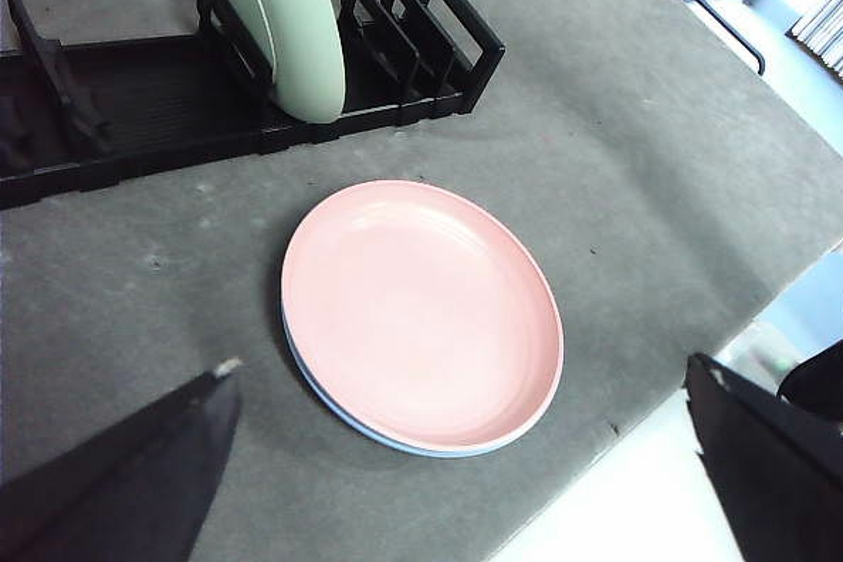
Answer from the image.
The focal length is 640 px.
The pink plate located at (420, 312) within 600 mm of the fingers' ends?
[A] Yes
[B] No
[A]
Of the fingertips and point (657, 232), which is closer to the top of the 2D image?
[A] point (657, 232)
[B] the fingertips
[A]
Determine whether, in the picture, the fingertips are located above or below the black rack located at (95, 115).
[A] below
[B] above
[A]
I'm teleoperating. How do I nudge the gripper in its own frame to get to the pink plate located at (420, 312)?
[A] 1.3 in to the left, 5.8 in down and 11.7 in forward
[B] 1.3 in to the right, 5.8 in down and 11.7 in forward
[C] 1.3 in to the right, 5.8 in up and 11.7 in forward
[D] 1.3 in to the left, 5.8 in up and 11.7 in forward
[A]
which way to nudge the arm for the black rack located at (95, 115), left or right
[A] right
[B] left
[B]
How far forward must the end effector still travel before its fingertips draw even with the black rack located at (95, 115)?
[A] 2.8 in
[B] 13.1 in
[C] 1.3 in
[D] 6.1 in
[B]
